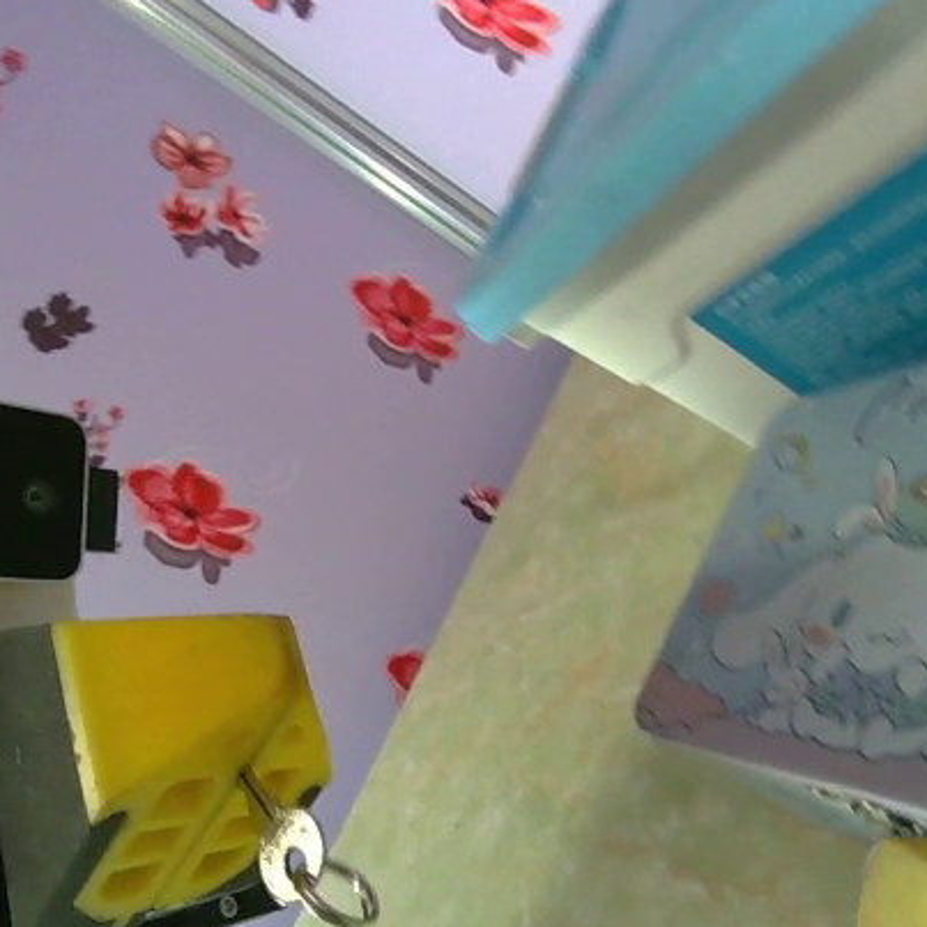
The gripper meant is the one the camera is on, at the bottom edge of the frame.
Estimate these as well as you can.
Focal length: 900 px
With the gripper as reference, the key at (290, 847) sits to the left.
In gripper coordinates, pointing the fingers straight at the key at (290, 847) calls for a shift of 1.9cm left and 4.0cm down.
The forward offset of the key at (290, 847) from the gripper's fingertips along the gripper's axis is 4.9cm.
